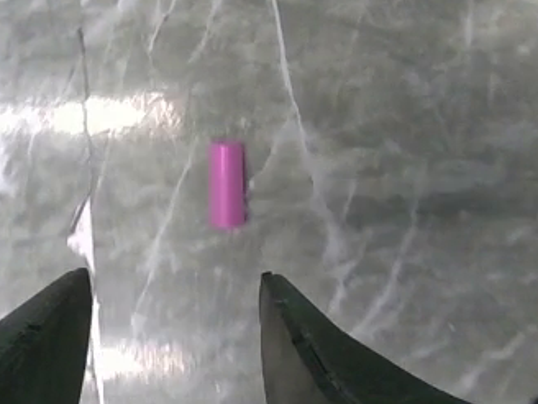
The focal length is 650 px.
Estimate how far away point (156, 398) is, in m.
0.250
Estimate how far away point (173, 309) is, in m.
0.245
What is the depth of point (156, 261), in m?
0.243
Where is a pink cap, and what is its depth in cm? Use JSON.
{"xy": [227, 214], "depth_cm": 23.0}
